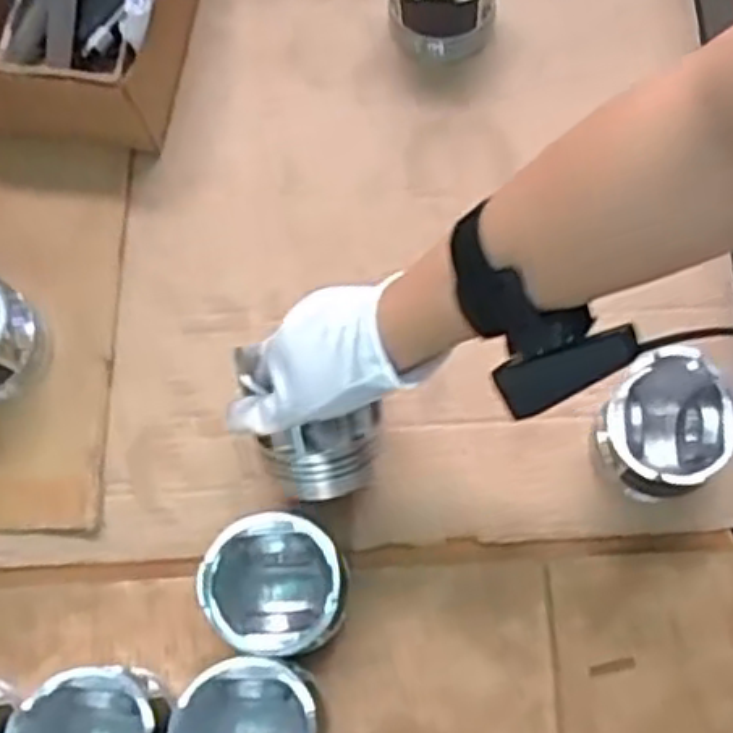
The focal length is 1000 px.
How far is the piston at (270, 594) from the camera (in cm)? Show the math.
Opposite edges: (195, 585), (345, 585)
Real span: about 9.6 cm
Span in pixels = 345 - 195 = 150 px
Depth = focal length * real span / span in pixels = 1000 * 9.6 / 150 = 64.0 cm
